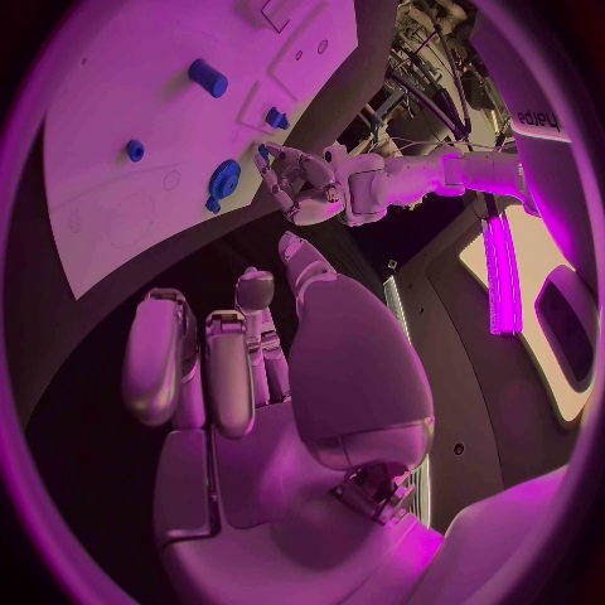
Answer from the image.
The spot at pixel (216, 141) sits 17 cm from the camera.
In camera coordinates, the spot at pixel (406, 284) has a depth of 254 cm.
The spot at pixel (204, 163) lies at roughly 18 cm from the camera.
From where the picture was taken, the spot at pixel (202, 232) is about 31 cm away.
Between the spot at pixel (366, 141) and the spot at pixel (395, 284), the lens is nearest to the spot at pixel (366, 141).
The spot at pixel (250, 136) appears at a camera distance of 22 cm.
